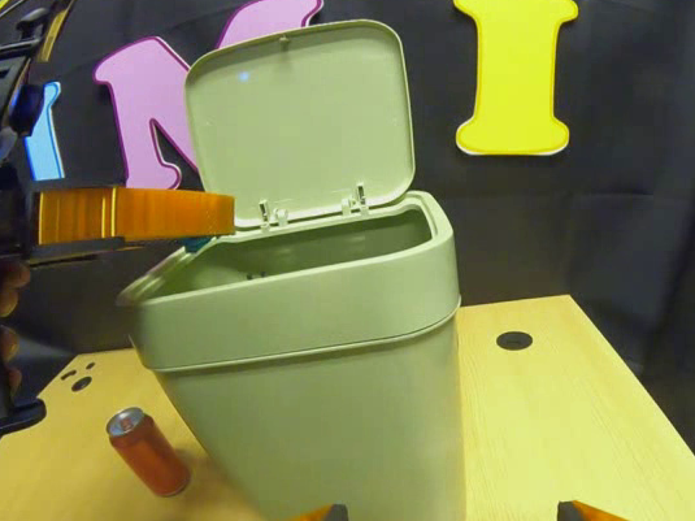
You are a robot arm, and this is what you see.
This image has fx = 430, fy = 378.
Depth comparison of the bin at (321, 376) and the pop can at (148, 452): the farther is the pop can.
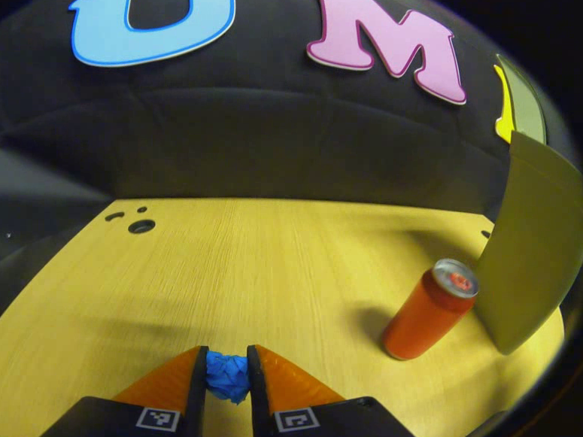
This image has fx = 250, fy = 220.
Depth comparison of the paper ball at (226, 374) and the surface at (390, 268): the farther is the surface at (390, 268).
